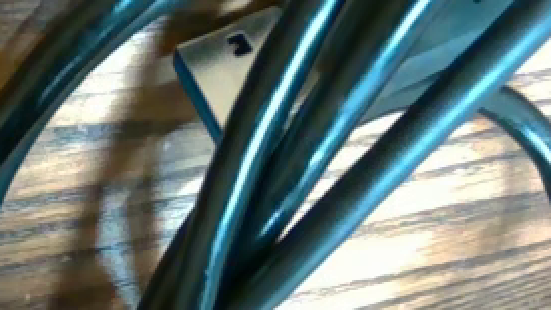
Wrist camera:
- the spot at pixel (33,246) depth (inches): 3
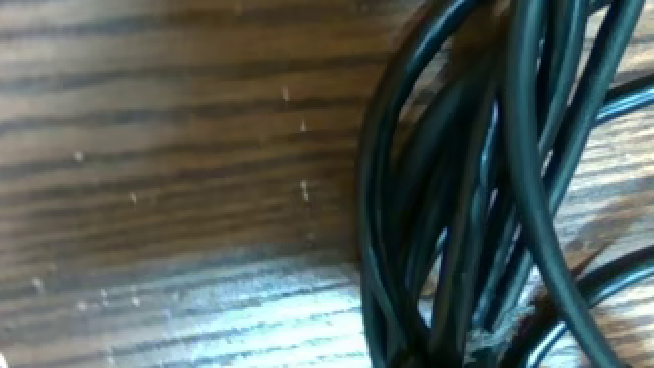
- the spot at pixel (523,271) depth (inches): 4
